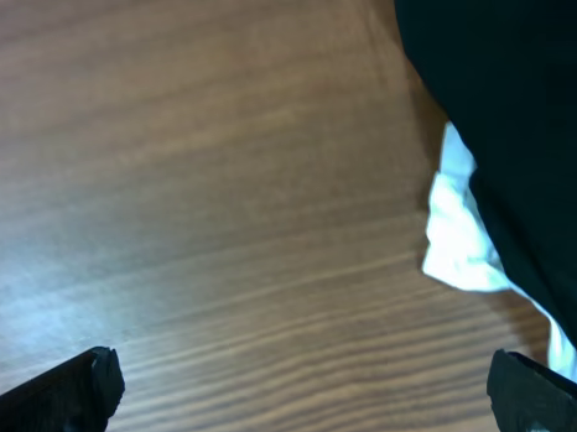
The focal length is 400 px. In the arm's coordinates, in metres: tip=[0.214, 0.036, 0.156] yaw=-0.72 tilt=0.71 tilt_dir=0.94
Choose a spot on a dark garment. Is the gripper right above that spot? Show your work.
Dark garment: pixel (565, 79)
Going straight down, the gripper lands at: (326, 349)
Offset right in the picture ≈ 0.170 m
Offset up in the picture ≈ 0.182 m
Picture right, in the arm's axes = (cos(yaw), sin(yaw)) = (cos(-0.72), sin(-0.72)) = (0.752, -0.659)
Picture up, in the arm's axes = (-sin(yaw), cos(yaw)) = (0.659, 0.752)
Move = offset right × picture right + offset up × picture up = 0.170 × (0.752, -0.659) + 0.182 × (0.659, 0.752) = (0.248, 0.025) m
Target = tip + move = (0.214, 0.036) + (0.248, 0.025) = (0.462, 0.061) m
Length of the move = √(0.248² + 0.025²) = 0.249 m
Lined up (within 0.02 m)? 0.249 ≥ 0.02, so no
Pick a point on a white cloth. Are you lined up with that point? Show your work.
White cloth: pixel (463, 260)
Going straight down, the gripper lands at: (326, 349)
Offset right in the picture ≈ 0.089 m
Offset up in the picture ≈ 0.055 m
Picture right, in the arm's axes = (cos(yaw), sin(yaw)) = (cos(-0.72), sin(-0.72)) = (0.752, -0.659)
Picture up, in the arm's axes = (-sin(yaw), cos(yaw)) = (0.659, 0.752)
Move = offset right × picture right + offset up × picture up = 0.089 × (0.752, -0.659) + 0.055 × (0.659, 0.752) = (0.103, -0.017) m
Target = tip + move = (0.214, 0.036) + (0.103, -0.017) = (0.317, 0.019) m
Length of the move = √(0.103² + (-0.017)²) = 0.104 m
Lined up (within 0.02 m)? 0.104 ≥ 0.02, so no
